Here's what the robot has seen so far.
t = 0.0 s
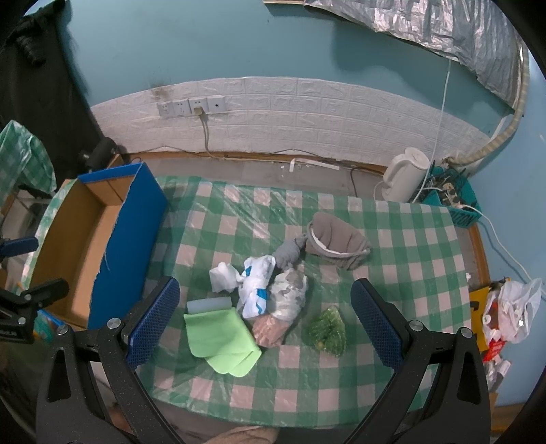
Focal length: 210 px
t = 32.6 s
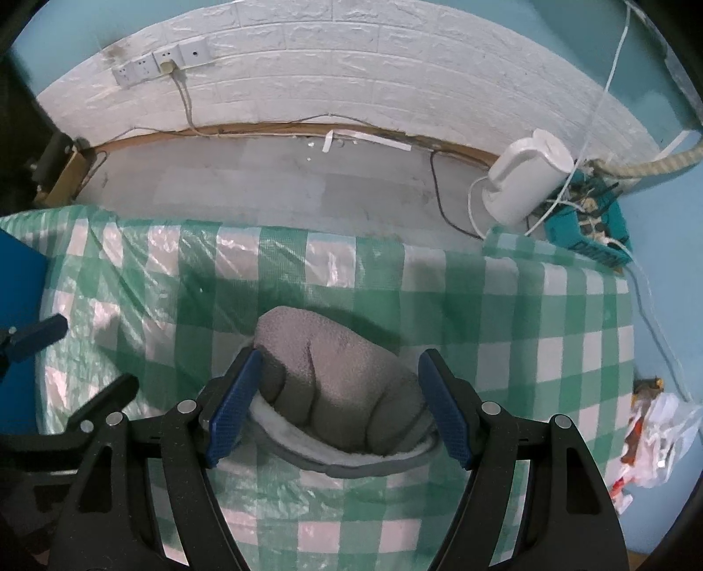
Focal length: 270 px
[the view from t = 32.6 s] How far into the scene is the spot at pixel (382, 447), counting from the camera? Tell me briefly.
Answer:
Looks like 4 in.
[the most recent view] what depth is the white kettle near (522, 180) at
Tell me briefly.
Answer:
I'd estimate 18 in.
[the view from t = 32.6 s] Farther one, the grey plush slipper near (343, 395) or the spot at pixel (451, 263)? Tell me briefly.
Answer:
That's the spot at pixel (451, 263).
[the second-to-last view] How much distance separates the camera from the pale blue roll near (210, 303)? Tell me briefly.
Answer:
About 11 in from the camera.
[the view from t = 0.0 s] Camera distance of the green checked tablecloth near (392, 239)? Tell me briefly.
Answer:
That's 14 in.
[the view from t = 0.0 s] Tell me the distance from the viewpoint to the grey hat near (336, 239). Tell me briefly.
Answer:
About 12 in.
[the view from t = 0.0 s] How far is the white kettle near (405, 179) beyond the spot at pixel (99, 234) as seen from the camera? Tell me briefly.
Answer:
By about 12 in.
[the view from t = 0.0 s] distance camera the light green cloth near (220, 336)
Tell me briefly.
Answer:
11 in or so.
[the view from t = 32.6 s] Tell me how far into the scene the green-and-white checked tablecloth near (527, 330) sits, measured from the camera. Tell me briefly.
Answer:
Maybe 7 in.
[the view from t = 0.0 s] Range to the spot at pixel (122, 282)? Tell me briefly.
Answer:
It's about 10 in away.
